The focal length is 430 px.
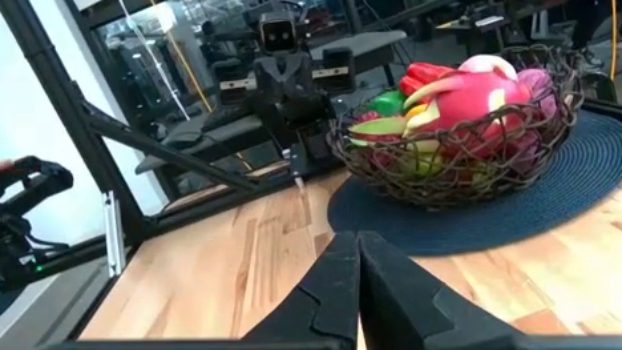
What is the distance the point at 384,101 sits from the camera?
22.80 inches

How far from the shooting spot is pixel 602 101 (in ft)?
1.856

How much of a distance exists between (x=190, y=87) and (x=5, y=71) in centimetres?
133.2

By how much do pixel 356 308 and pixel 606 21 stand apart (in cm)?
340.4

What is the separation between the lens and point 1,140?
292.9cm

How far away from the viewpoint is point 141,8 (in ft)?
11.772

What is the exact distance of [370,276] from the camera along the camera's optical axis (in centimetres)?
8.5

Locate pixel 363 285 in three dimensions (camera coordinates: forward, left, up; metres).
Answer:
(0.088, -0.011, -0.022)

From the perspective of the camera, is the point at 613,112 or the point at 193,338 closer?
the point at 193,338

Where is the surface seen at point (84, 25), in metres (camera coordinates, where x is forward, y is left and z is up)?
(3.569, 1.870, 1.230)

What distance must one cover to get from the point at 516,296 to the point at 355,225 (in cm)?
22.6

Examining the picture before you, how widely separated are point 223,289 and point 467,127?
1.074 ft

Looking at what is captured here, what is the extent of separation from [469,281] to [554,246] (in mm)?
81

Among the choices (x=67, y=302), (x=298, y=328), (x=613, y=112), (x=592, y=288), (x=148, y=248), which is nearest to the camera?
(x=298, y=328)

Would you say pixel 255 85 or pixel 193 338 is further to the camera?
pixel 255 85

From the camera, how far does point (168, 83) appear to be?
3769mm

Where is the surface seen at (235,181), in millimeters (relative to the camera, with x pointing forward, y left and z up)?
(761, 131, -12)

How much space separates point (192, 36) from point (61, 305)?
2.302 meters

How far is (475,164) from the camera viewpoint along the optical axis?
419mm

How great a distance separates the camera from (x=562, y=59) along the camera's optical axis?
49.5cm

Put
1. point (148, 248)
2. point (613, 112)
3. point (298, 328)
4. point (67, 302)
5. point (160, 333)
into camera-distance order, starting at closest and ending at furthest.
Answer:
point (298, 328) → point (160, 333) → point (613, 112) → point (148, 248) → point (67, 302)

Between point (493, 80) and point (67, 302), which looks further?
point (67, 302)

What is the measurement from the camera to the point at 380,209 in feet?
1.765
